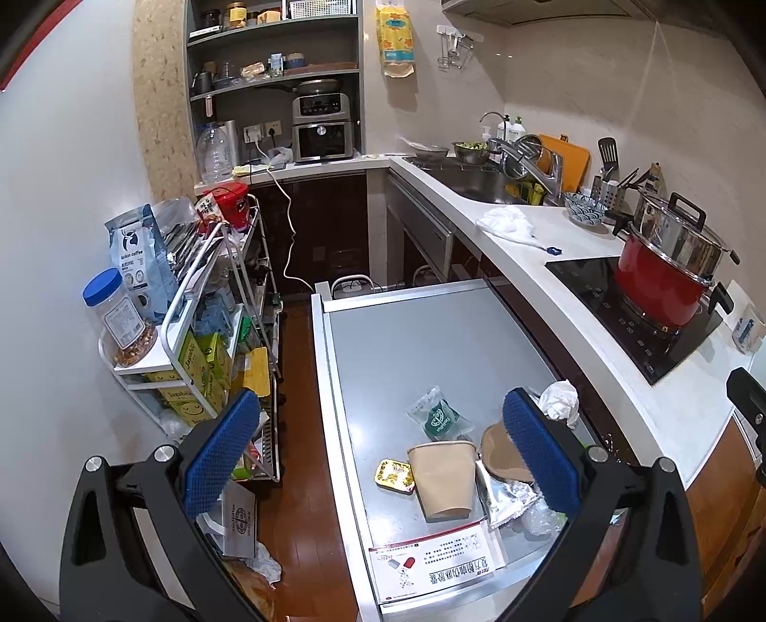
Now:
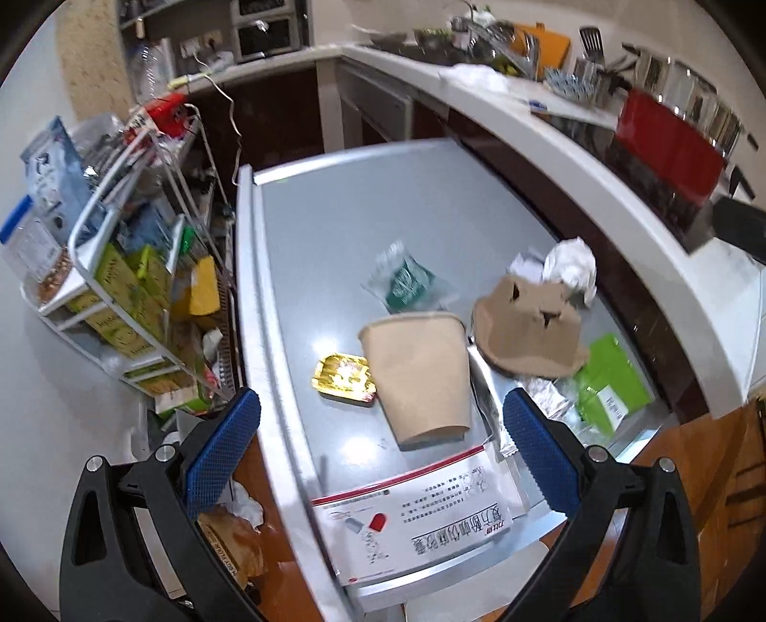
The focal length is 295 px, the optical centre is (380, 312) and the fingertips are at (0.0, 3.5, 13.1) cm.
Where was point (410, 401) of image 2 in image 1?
[436, 493]
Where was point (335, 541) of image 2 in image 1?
[380, 573]
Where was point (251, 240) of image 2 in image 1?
[327, 367]
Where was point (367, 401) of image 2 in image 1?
[408, 491]
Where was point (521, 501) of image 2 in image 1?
[502, 557]
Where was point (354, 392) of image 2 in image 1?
[398, 483]
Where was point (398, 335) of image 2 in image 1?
[432, 453]
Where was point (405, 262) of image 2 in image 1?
[440, 403]
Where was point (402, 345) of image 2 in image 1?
[435, 459]
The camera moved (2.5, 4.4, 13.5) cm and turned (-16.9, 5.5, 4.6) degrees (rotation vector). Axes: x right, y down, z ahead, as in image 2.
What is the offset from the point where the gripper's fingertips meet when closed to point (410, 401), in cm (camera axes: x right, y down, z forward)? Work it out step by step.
Same point in image 1: (436, 493)
Lens distortion: too large to triangulate
Estimated depth ≈ 18.3 cm
Right of the camera ≈ 1.9 cm
Down from the camera ≈ 5.8 cm
From the fingertips = (right, down, depth) − fingertips = (1.9, 5.8, 18.3) − (0.0, 3.5, 13.1) = (1.9, 2.3, 5.2) cm
Between the fingers? no
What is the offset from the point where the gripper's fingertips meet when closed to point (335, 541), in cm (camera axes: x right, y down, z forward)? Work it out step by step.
Same point in image 1: (380, 573)
Lens distortion: too large to triangulate
Estimated depth ≈ 14.9 cm
Right of the camera ≈ -2.9 cm
Down from the camera ≈ 15.2 cm
From the fingertips = (right, down, depth) − fingertips = (-2.9, 15.2, 14.9) − (0.0, 3.5, 13.1) = (-2.9, 11.7, 1.8) cm
Between the fingers? no
